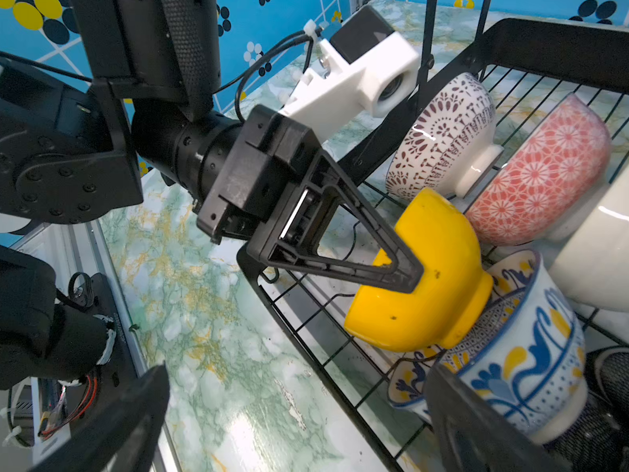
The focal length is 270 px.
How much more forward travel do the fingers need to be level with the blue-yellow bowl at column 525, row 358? ~1.7 cm
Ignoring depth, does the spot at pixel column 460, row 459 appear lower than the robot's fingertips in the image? yes
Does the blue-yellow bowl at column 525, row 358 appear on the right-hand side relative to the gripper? yes
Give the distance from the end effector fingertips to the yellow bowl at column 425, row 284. ~8.7 cm
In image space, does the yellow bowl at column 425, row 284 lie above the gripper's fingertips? yes
